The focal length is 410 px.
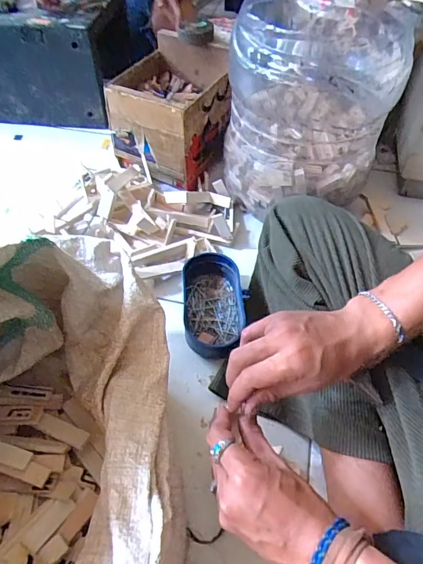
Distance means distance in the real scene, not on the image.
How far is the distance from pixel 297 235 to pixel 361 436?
0.243 metres

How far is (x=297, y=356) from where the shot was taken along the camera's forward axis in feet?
1.189

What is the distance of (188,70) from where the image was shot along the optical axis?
72.2cm

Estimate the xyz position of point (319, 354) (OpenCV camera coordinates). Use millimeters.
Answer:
(94, 63, 364)

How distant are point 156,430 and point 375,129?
491 millimetres

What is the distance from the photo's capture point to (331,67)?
0.655m

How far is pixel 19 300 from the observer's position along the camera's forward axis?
0.382 m

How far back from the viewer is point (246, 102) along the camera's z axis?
567 mm

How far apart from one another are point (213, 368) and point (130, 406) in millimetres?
176

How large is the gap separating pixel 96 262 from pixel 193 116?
325 millimetres

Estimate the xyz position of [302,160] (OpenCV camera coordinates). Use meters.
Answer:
(0.130, -0.174, 0.589)

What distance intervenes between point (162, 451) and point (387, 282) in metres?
0.266

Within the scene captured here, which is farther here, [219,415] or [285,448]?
[285,448]

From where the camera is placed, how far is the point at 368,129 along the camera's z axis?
567mm

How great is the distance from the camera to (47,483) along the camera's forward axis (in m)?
0.433

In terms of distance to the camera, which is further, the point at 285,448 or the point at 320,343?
the point at 285,448

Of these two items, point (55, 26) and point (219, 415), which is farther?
point (55, 26)

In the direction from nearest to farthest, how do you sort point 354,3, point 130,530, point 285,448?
point 130,530, point 285,448, point 354,3

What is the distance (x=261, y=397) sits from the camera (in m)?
0.385

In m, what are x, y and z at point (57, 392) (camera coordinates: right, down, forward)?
(-0.189, 0.136, 0.509)

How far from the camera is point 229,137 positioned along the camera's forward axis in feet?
2.162

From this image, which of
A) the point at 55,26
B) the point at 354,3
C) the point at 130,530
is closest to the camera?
the point at 130,530

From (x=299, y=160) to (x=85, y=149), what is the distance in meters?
0.458
